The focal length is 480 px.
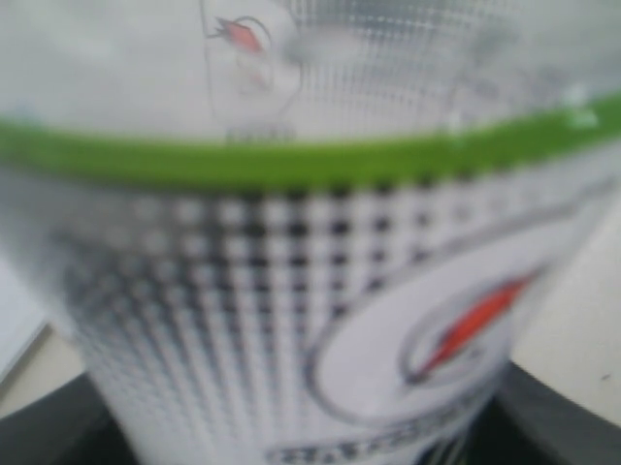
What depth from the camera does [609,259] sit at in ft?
0.613

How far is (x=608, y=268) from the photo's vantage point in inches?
7.23

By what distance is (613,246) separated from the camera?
19.1 centimetres

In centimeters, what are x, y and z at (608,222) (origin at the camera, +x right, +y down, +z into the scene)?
(12.4, 0.5, 19.9)

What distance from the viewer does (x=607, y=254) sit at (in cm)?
18.8

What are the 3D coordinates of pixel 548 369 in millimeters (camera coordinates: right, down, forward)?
(79, 52, 159)

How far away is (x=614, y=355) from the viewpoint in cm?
15.9

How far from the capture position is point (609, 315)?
0.170 metres

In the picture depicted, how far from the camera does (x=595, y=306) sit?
0.567ft

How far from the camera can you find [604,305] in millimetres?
173

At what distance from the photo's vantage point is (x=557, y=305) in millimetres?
175
